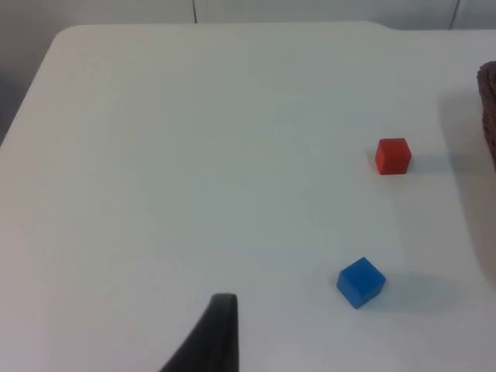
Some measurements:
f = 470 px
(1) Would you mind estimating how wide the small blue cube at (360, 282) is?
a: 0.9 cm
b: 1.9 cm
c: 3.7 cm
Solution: c
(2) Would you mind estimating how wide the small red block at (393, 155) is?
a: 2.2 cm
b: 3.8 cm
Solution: b
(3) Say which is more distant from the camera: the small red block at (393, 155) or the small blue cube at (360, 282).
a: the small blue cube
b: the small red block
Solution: b
